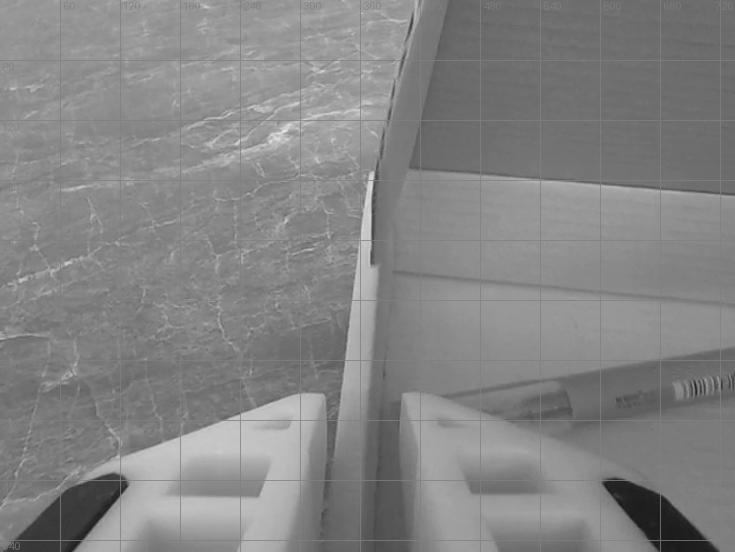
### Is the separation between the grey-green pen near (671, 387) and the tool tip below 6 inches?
yes

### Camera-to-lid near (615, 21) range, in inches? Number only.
4.2

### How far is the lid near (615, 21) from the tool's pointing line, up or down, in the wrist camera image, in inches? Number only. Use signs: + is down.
-2.4

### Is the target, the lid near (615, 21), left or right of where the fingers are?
right

